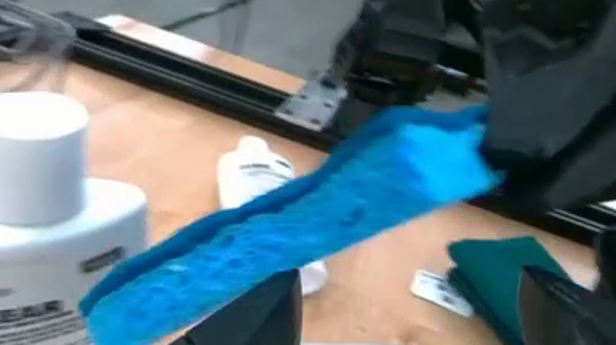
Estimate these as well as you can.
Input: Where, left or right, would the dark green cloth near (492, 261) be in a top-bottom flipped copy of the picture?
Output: right
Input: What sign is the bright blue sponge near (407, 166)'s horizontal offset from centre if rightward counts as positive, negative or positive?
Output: positive
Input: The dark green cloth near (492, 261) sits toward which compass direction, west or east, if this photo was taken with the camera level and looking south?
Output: west
